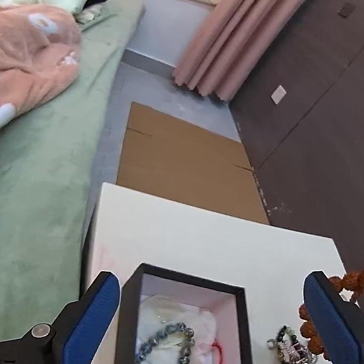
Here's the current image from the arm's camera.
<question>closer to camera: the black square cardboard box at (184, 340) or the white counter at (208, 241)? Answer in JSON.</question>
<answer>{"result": "black square cardboard box"}</answer>
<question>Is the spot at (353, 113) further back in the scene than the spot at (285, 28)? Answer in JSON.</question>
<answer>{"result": false}</answer>
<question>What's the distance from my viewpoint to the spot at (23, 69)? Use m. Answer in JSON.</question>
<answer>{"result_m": 0.360}</answer>
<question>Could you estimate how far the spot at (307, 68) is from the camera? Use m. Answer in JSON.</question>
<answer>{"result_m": 1.179}</answer>
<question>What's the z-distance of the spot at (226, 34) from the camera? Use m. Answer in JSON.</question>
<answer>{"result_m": 1.358}</answer>
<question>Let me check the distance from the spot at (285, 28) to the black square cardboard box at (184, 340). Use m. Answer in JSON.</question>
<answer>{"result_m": 1.758}</answer>
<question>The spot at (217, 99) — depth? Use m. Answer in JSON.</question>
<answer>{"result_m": 1.841}</answer>
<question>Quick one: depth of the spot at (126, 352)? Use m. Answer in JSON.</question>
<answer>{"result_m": 0.166}</answer>
